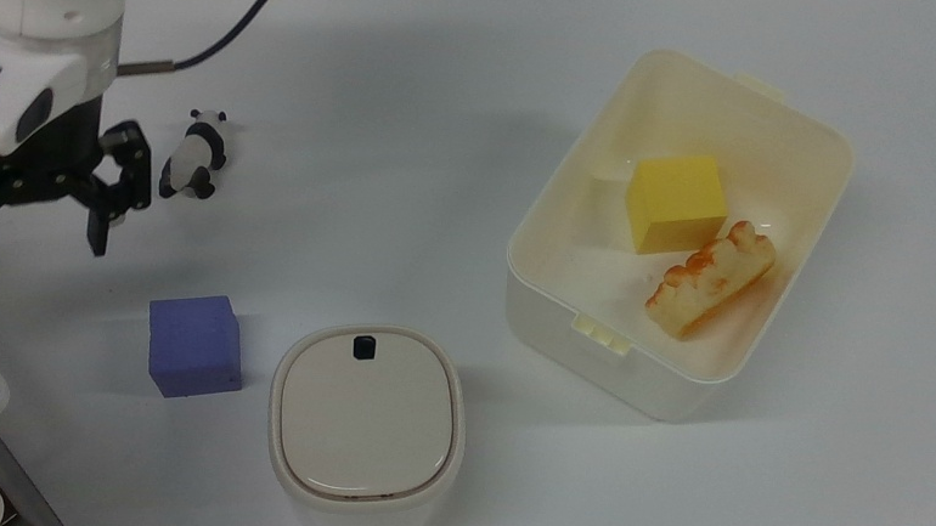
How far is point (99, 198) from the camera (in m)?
0.701
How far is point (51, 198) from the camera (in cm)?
69.0
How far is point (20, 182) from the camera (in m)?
0.655
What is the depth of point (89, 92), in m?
0.599
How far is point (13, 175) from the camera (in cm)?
65.5
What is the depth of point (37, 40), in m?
0.553
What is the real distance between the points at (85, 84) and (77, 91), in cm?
0.9
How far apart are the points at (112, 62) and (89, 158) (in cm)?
9.5
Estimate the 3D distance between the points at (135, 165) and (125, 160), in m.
0.007
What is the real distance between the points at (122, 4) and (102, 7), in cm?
2.0
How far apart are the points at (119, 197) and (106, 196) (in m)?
0.012
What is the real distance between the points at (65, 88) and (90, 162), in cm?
11.2
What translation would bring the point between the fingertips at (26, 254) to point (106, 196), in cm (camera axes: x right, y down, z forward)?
6.1, -3.8, -2.1
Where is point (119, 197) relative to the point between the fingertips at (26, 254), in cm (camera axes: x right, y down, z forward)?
6.7, -3.8, -1.1
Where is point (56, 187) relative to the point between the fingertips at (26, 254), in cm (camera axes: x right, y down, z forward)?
4.2, -3.9, -6.3
